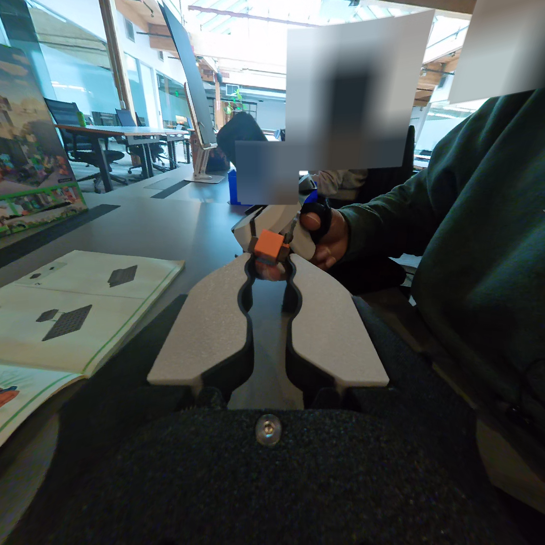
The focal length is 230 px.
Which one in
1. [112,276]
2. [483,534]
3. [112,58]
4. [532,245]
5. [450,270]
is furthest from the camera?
[112,58]

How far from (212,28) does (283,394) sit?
7.325 metres

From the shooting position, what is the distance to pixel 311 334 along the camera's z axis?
7.7cm

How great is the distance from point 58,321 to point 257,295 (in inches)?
8.36

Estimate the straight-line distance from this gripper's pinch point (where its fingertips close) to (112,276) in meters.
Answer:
0.271

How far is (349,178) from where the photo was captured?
1.036 m

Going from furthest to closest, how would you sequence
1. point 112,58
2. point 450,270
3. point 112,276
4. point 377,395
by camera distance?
point 112,58 → point 112,276 → point 450,270 → point 377,395

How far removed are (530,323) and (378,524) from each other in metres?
0.227

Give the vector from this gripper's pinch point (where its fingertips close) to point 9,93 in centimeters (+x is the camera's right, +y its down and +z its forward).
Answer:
(-42.8, -28.3, 22.9)

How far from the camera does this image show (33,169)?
41.1 cm

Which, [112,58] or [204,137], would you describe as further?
[112,58]

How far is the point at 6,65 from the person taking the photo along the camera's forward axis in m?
0.368

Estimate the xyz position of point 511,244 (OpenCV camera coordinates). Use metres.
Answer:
(0.214, -0.025, 0.205)

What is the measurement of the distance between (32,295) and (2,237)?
225mm

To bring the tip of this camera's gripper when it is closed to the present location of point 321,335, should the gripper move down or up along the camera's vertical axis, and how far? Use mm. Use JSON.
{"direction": "down", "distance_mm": 30}

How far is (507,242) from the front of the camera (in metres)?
0.209

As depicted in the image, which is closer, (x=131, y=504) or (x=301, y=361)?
(x=131, y=504)

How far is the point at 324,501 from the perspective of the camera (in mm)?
40

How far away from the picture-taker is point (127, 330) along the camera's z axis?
0.232 metres

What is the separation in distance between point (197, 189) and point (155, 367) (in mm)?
1022

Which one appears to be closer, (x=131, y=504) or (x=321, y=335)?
(x=131, y=504)

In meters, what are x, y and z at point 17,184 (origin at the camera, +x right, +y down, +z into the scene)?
(-0.437, -0.151, 0.391)

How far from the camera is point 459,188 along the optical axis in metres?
0.289

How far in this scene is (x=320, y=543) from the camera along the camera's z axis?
1.42 inches

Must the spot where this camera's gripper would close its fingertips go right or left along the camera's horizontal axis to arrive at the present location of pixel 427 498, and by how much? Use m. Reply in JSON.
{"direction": "right", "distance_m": 0.029}

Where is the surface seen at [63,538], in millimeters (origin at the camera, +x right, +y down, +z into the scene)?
(-33, 42, 36)

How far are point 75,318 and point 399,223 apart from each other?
0.419 metres
